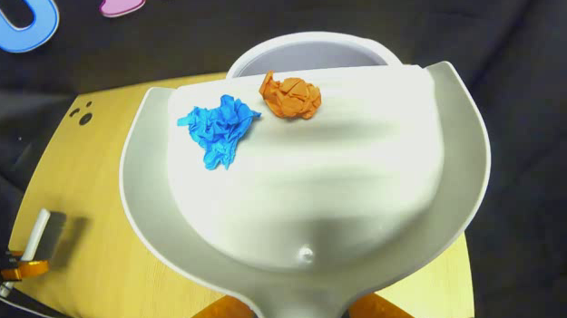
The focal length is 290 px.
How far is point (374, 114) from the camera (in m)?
0.172
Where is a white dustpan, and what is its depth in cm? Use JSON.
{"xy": [307, 186], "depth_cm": 16.4}
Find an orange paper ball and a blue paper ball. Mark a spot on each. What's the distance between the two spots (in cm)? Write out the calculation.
Orange paper ball: pixel (290, 94), depth ≈ 17.5 cm
Blue paper ball: pixel (219, 127), depth ≈ 17.7 cm
Gap across the image ≈ 5.0 cm
Depth gap = 17.7 - 17.5 = 0.2 cm
Distance = √(gap across the image² + depth gap²) = √(5.0² + 0.2²) = 5.0 cm
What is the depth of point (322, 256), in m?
0.145
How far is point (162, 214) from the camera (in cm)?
14.5
